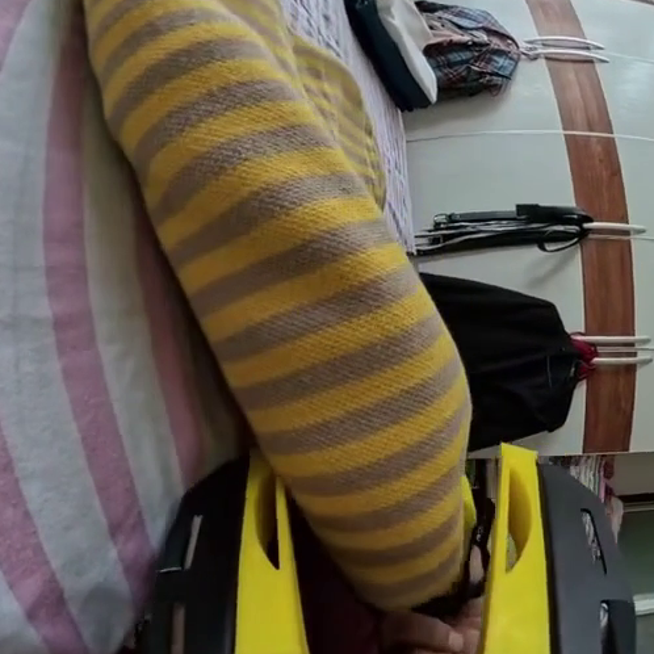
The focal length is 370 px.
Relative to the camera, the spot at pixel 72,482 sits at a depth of 3.7 inches.
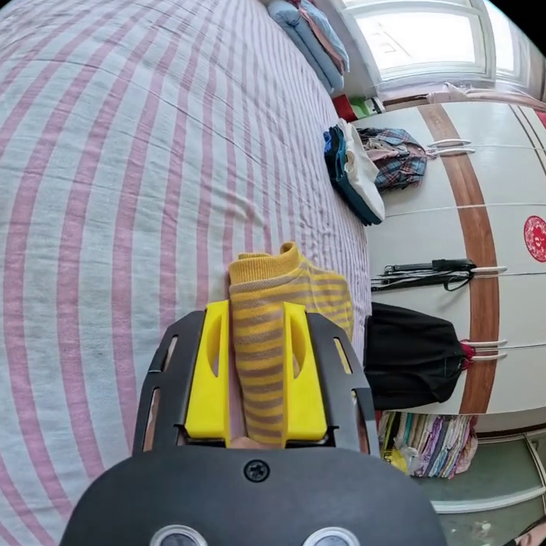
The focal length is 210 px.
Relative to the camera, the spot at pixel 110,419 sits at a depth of 4.0 inches.
